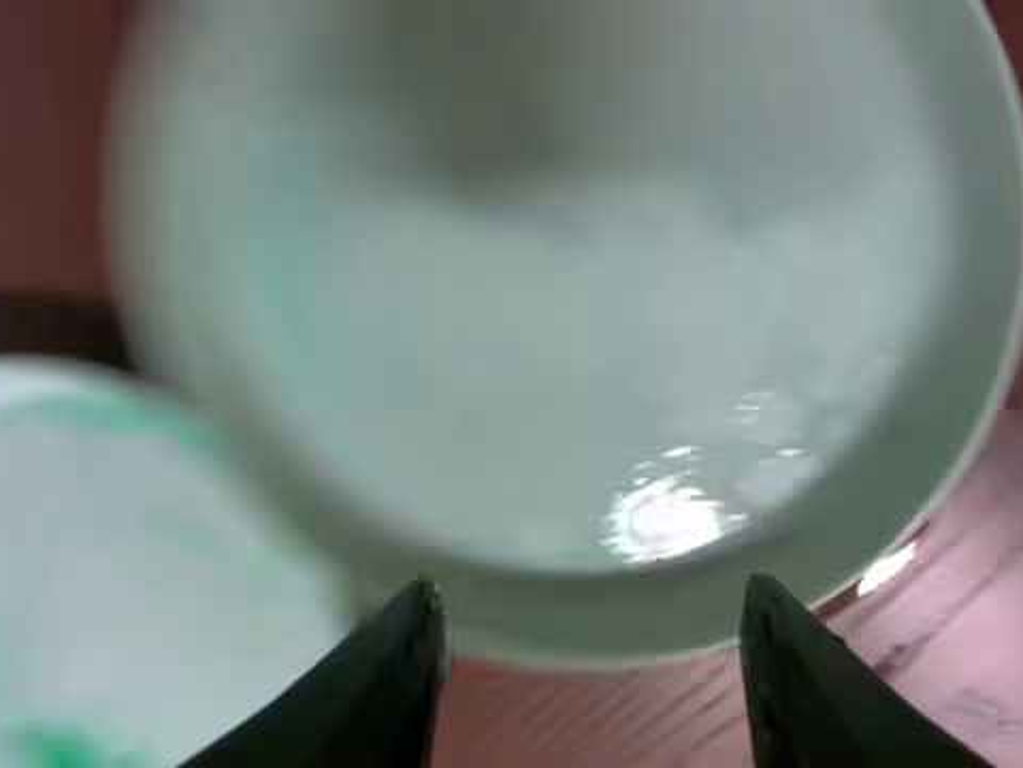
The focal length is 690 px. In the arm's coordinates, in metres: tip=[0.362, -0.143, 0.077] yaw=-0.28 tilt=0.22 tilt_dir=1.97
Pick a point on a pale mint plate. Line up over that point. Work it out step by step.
Pale mint plate: at (589, 278)
Spot straight below the gripper: (630, 435)
Error right in the picture ≈ -0.010 m
Error up in the picture ≈ 0.040 m
Picture right, in the arm's axes = (cos(yaw), sin(yaw)) = (cos(-0.28), sin(-0.28)) = (0.961, -0.276)
Picture up, in the arm's axes = (-sin(yaw), cos(yaw)) = (0.276, 0.961)
Move = error right × picture right + error up × picture up = -0.010 × (0.961, -0.276) + 0.040 × (0.276, 0.961) = (0.001, 0.041) m
New position = tip + move = (0.362, -0.143) + (0.001, 0.041) = (0.363, -0.102) m
Distance to move = √(0.001² + 0.041²) = 0.041 m
Lined up already (within 0.02 m)? 0.041 ≥ 0.02, so no
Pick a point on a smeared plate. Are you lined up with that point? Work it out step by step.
Smeared plate: at (35, 577)
Spot straight below the gripper: (630, 435)
Error right in the picture ≈ -0.178 m
Error up in the picture ≈ -0.052 m
Picture right, in the arm's axes = (cos(yaw), sin(yaw)) = (cos(-0.28), sin(-0.28)) = (0.961, -0.276)
Picture up, in the arm's axes = (-sin(yaw), cos(yaw)) = (0.276, 0.961)
Move = error right × picture right + error up × picture up = -0.178 × (0.961, -0.276) + (-0.052) × (0.276, 0.961) = (-0.185, -0.001) m
New position = tip + move = (0.362, -0.143) + (-0.185, -0.001) = (0.177, -0.144) m
Distance to move = √((-0.185)² + (-0.001)²) = 0.185 m
Lined up (within 0.02 m)? 0.185 ≥ 0.02, so no
